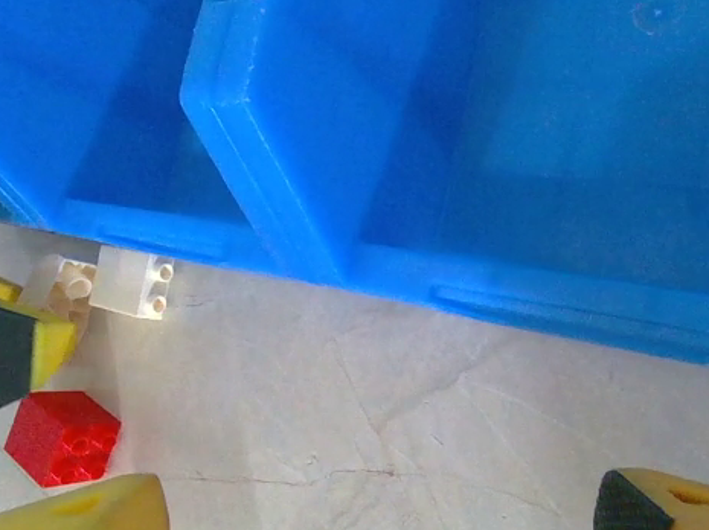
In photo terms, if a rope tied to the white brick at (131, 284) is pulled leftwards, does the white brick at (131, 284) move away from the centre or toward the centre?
away from the centre
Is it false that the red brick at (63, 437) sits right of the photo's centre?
yes
